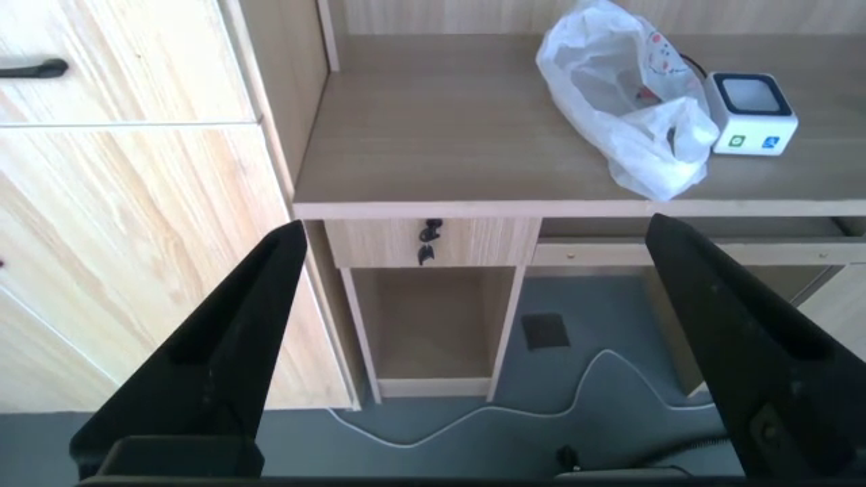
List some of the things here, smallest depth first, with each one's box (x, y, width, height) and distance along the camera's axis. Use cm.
light wood cabinet: [0, 0, 256, 124]; 40.8 cm
light wood cabinet: [0, 124, 350, 283]; 56.9 cm
white cube device: [704, 72, 94, 84]; 57.9 cm
light wood cabinet: [325, 218, 216, 50]; 61.9 cm
white plastic bag: [536, 0, 183, 200]; 65.1 cm
light wood cabinet: [0, 287, 116, 126]; 80.8 cm
light wood cabinet: [341, 266, 184, 136]; 105.2 cm

